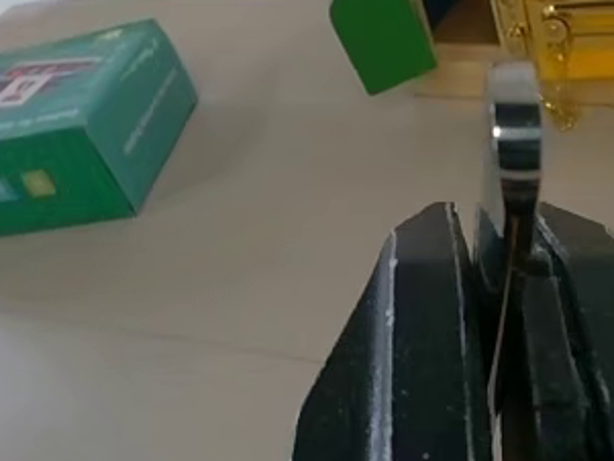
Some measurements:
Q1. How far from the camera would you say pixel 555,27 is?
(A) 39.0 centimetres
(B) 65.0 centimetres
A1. A

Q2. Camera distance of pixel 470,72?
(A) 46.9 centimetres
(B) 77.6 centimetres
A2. A

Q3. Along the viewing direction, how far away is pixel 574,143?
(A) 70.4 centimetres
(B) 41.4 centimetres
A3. B

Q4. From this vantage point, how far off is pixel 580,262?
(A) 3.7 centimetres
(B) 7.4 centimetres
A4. B

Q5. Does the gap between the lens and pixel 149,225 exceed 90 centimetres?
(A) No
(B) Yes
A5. A

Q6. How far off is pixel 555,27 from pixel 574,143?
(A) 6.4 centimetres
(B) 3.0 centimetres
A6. A

